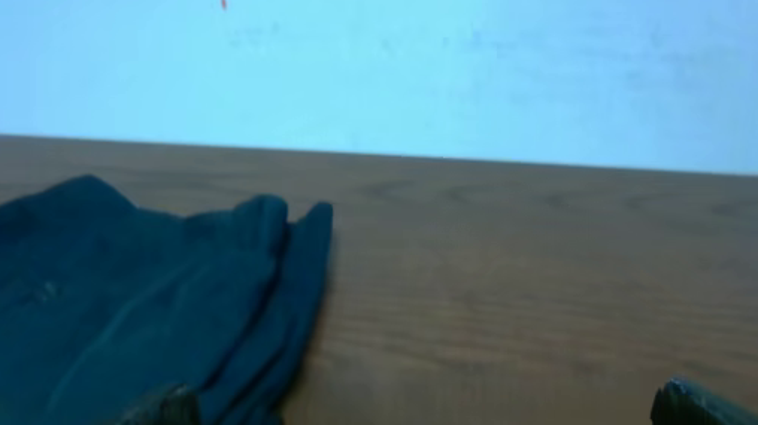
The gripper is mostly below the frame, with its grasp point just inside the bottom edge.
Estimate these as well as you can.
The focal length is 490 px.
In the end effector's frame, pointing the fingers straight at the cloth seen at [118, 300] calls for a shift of 19.9 centimeters to the left and 10.2 centimeters down.
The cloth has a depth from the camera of 31.0 centimeters.
